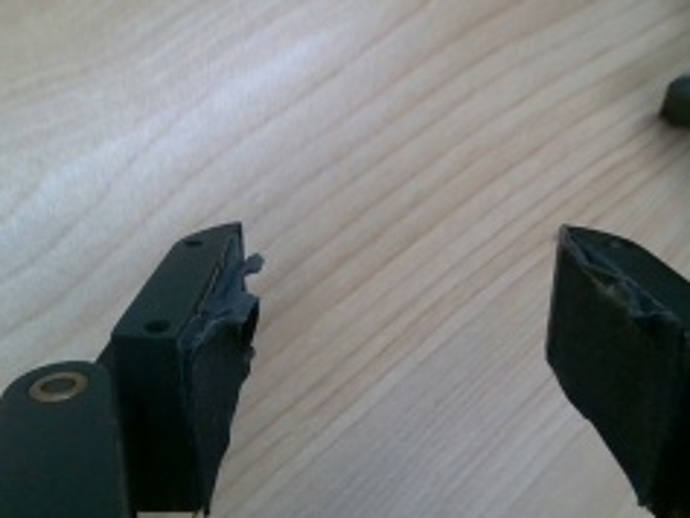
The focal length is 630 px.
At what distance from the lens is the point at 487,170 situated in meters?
0.17

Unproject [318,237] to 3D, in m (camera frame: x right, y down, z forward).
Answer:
(-0.006, -0.005, 0.146)

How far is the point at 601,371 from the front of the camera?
3.45 inches

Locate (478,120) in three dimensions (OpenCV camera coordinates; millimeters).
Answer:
(36, -37, 170)

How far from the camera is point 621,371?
0.271 ft

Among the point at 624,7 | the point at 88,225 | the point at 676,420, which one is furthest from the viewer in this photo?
the point at 624,7

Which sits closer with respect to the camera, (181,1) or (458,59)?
(181,1)

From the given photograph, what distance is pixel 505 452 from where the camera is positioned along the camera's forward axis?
0.503ft

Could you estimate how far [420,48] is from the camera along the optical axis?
16.8cm

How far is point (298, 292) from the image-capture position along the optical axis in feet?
0.46

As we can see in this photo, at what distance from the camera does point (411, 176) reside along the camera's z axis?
0.16 m

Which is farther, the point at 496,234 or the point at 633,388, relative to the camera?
the point at 496,234

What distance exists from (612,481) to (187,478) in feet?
0.42

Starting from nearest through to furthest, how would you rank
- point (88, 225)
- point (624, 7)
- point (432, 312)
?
point (88, 225), point (432, 312), point (624, 7)

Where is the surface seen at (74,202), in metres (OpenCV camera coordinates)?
(-0.055, -0.011, 0.127)

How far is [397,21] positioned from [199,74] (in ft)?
0.18

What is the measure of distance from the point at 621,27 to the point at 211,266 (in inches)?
6.66

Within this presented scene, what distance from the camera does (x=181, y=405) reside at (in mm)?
74

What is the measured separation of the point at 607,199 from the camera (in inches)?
7.19

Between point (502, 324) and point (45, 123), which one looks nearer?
point (45, 123)

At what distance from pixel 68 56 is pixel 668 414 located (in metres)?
0.13

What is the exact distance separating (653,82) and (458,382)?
0.394 feet

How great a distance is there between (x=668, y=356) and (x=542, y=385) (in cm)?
9.2
